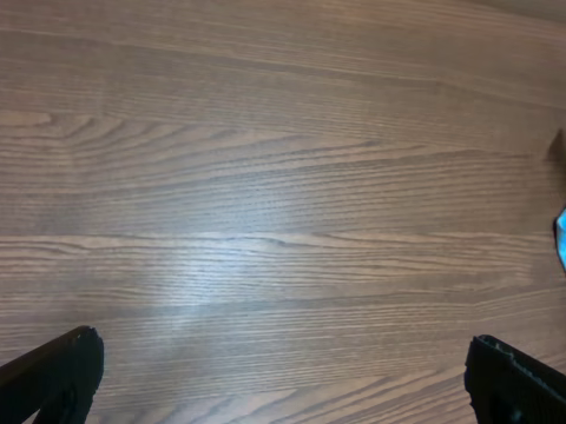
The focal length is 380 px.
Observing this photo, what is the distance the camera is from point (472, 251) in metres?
0.50

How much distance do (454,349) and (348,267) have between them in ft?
0.56

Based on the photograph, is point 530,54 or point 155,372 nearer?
point 155,372

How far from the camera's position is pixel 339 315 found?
16.81 inches

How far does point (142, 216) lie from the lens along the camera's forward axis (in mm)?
386

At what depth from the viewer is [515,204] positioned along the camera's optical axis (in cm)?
54.4

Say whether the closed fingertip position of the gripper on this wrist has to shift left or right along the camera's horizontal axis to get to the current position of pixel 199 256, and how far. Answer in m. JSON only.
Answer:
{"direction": "left", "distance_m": 0.085}

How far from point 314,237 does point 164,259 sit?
6.48 inches

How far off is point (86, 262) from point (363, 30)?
1.488 ft

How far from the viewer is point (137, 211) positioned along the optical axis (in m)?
0.39

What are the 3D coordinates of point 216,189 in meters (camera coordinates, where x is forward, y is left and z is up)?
(0.415, 0.072, 0.025)

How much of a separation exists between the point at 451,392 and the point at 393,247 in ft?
0.60

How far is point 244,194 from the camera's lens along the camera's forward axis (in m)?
0.42

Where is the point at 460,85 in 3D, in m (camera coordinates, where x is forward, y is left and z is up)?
(0.561, -0.263, 0.188)

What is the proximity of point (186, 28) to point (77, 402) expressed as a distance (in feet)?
1.47

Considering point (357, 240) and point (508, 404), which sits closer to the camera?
point (508, 404)

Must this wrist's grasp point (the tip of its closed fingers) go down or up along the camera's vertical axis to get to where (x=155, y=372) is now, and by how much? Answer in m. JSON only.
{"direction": "down", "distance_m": 0.117}

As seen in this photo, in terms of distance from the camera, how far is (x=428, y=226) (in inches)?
19.27

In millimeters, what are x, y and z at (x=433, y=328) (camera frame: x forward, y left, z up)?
(459, -182, -140)

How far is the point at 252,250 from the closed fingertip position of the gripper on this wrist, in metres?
0.32

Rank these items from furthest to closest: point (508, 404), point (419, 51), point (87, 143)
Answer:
point (419, 51)
point (87, 143)
point (508, 404)

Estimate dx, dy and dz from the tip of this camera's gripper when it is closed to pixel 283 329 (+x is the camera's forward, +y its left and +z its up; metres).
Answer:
(0.309, -0.001, -0.090)

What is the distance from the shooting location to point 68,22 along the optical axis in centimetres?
40.6

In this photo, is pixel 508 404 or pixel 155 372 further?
pixel 155 372

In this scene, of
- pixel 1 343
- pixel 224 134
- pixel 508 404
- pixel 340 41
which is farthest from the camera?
pixel 340 41

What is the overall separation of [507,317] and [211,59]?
49.6 cm

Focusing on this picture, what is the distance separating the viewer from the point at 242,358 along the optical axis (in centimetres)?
38.5
